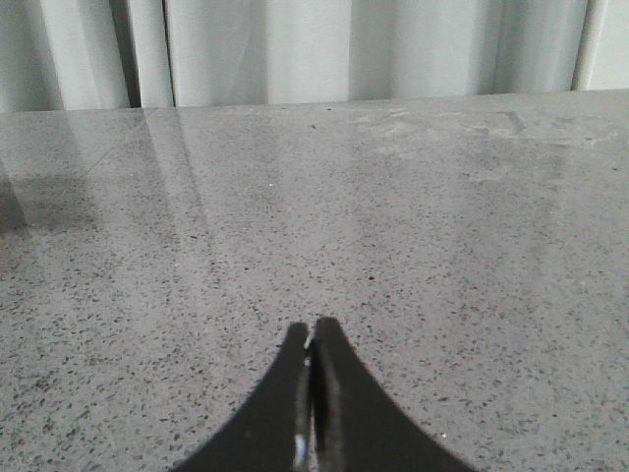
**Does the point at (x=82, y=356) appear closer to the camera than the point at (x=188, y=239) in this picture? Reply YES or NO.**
YES.

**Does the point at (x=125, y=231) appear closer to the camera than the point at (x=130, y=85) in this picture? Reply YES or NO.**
YES.

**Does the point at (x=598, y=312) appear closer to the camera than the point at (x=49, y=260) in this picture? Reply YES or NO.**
YES.

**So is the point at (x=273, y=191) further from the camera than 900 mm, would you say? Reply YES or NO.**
NO.

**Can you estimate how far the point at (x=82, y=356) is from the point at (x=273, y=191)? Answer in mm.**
It comes to 201 mm.

